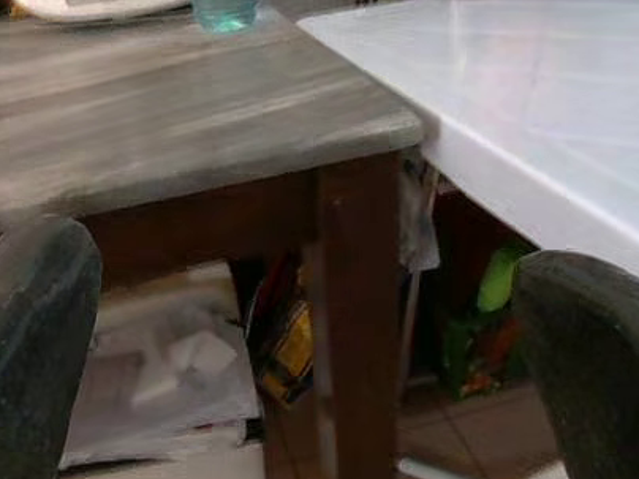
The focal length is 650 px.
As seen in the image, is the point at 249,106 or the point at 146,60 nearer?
the point at 249,106

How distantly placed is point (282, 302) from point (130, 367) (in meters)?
0.266

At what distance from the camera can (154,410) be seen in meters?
0.834

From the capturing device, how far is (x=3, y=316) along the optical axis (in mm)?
68

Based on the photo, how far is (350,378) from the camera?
1.879ft

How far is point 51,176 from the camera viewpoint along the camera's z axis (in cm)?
39.1

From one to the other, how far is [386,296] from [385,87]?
0.548 feet

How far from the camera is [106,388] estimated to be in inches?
33.95

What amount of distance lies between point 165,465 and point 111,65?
527mm

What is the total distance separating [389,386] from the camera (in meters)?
0.594

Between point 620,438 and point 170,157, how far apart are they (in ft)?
1.175

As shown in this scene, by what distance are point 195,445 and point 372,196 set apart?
0.510 meters

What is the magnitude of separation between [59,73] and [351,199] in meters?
0.322

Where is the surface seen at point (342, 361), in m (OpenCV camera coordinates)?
(0.018, 0.104, 0.560)

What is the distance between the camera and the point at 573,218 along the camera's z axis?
34.0 cm

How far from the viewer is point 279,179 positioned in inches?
16.64

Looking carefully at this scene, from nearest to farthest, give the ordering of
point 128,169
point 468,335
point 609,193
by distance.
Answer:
1. point 609,193
2. point 128,169
3. point 468,335

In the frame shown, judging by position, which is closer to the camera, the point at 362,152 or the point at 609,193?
the point at 609,193

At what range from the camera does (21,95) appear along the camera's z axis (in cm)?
53.1

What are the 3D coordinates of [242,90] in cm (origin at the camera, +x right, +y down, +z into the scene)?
(-6.2, -11.8, 50.3)

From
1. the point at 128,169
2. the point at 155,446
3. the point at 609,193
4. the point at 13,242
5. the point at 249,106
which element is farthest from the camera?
the point at 155,446

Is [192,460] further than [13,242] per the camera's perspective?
Yes

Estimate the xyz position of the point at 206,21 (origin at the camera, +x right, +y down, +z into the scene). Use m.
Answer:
(-0.122, -0.233, 0.671)
